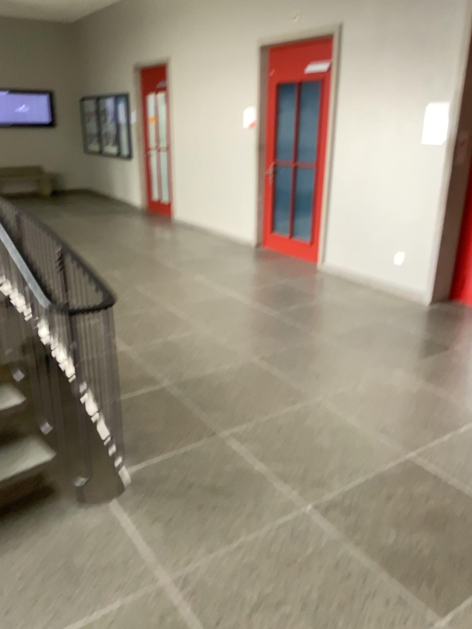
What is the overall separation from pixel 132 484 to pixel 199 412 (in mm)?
686

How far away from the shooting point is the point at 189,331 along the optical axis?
4188mm

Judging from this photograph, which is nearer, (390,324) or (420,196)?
(390,324)

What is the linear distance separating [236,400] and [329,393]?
1.97 feet

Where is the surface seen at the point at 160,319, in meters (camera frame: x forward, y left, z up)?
(4.41, 0.64, -0.10)

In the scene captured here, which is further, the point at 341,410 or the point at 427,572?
the point at 341,410

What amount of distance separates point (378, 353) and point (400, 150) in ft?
6.62

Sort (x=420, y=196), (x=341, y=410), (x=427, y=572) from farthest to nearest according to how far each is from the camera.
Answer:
1. (x=420, y=196)
2. (x=341, y=410)
3. (x=427, y=572)

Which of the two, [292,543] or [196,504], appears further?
[196,504]

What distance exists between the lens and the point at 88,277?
2738 mm

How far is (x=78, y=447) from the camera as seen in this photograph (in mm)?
2352

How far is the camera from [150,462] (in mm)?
2584

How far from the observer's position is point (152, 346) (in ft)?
12.8

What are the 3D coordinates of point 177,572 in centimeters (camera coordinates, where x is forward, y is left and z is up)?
(193, 21, -98)

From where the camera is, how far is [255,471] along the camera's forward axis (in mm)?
2510

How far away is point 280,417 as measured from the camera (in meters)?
2.99

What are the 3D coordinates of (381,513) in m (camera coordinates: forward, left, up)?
(2.26, -0.63, -0.89)

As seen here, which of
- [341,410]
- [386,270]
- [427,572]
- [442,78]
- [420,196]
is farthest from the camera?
[386,270]

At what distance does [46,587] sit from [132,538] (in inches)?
14.0

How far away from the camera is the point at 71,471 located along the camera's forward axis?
7.35 ft

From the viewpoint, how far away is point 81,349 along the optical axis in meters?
2.83

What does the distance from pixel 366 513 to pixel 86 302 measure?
168 cm

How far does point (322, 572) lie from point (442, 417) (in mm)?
1346
